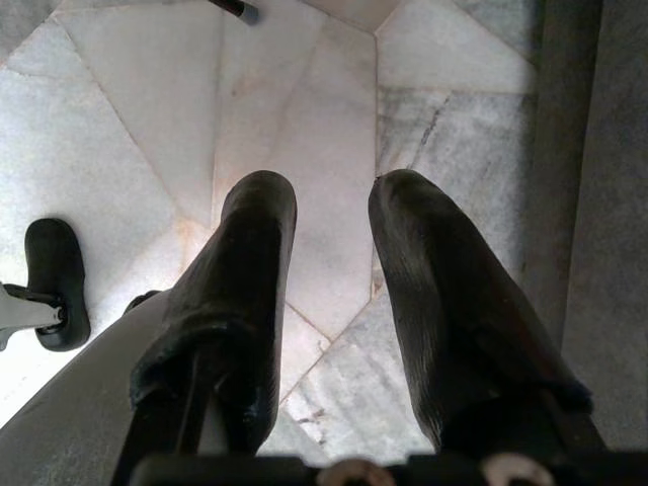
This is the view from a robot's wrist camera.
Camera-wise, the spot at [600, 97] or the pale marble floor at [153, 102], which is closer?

spot at [600, 97]

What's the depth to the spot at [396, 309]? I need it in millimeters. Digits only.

94

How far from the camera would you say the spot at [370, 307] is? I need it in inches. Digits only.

26.4

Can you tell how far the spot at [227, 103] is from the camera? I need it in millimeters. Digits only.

628

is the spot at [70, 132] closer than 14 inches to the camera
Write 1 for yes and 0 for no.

0

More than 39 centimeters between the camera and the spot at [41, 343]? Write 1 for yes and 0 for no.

1

